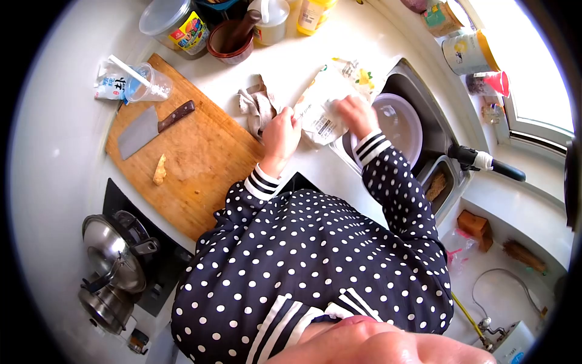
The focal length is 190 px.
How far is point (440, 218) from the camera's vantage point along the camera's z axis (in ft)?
2.087

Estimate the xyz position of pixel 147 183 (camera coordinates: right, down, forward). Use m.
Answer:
(-0.423, -0.006, 0.411)

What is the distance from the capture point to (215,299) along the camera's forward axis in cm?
16.6

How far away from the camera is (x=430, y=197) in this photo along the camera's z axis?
673 mm

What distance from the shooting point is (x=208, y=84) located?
388mm

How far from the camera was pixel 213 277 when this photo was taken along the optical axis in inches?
7.70

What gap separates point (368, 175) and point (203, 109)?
413 millimetres

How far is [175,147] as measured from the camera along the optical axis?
0.392 metres

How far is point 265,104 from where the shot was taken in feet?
1.297

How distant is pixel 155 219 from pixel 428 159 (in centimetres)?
109.3

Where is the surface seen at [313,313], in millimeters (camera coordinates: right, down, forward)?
(18, 123, 148)

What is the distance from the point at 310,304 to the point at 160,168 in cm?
45.1

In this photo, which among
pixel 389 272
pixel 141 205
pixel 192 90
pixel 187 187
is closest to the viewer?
pixel 389 272

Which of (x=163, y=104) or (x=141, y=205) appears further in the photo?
(x=141, y=205)

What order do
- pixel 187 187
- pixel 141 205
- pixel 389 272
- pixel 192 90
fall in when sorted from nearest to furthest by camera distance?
pixel 389 272 → pixel 192 90 → pixel 187 187 → pixel 141 205

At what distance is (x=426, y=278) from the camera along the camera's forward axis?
0.583 feet

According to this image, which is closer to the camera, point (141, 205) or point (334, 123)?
point (334, 123)

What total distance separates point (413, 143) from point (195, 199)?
32.03 inches

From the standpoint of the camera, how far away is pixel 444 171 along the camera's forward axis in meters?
0.648

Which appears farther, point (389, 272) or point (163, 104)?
point (163, 104)

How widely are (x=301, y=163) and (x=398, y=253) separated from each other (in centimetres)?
32.0

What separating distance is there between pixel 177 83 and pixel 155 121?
11.2cm

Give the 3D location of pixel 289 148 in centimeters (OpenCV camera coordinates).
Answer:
(-1.1, -7.2, 35.7)
